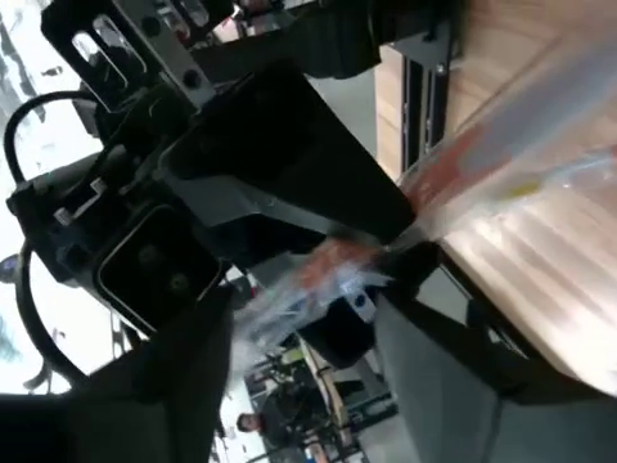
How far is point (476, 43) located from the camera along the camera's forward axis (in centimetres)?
45.3

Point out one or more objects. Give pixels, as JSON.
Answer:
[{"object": "wrapped orange toothbrush", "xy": [468, 193]}]

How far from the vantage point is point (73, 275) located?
16.4 cm

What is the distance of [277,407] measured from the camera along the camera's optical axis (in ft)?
11.533

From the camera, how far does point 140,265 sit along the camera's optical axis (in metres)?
0.162

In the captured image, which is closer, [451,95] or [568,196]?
[568,196]

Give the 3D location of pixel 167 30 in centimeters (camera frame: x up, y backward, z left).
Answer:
(6.6, -13.3, 4.6)

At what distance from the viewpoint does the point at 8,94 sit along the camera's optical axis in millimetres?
4118

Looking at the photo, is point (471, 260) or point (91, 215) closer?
point (91, 215)

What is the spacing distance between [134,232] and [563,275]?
463 mm

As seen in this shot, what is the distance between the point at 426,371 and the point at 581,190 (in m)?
0.402

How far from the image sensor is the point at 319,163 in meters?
0.129

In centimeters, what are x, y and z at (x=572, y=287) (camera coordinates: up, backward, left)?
(-6.0, -46.2, -28.1)

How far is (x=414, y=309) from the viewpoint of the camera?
0.307ft

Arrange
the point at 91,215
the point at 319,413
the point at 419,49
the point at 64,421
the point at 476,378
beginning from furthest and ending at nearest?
the point at 319,413 > the point at 419,49 > the point at 91,215 > the point at 476,378 > the point at 64,421

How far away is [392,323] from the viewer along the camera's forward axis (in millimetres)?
96

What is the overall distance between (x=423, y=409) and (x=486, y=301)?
0.596m

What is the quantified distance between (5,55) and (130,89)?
5172 millimetres
